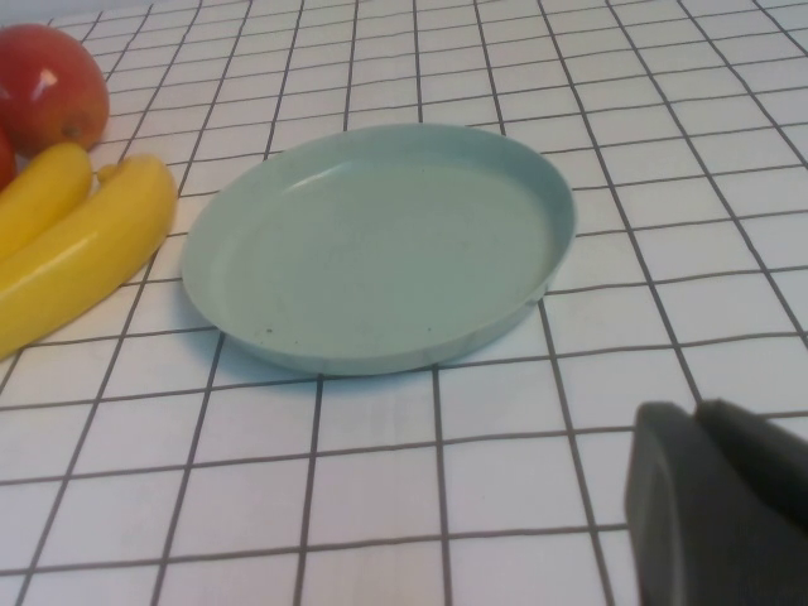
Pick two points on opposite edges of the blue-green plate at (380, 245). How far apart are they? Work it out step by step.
Actual size ≈ 19.1 cm
Opposite edges: (182, 275), (574, 226)
Size in pixels = √((574 − 182)² + (275 − 226)²) = 395 px
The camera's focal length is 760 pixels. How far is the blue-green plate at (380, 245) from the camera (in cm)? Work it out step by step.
Depth = focal length × actual size ÷ size in pixels = 760 × 19.1 ÷ 395 = 36.7 cm
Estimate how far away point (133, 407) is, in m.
0.340
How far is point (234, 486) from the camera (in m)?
0.299
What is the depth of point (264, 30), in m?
0.661
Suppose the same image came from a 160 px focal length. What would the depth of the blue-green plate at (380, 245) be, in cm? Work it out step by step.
Depth = focal length × actual size ÷ size in pixels = 160 × 19.1 ÷ 395 = 7.7 cm
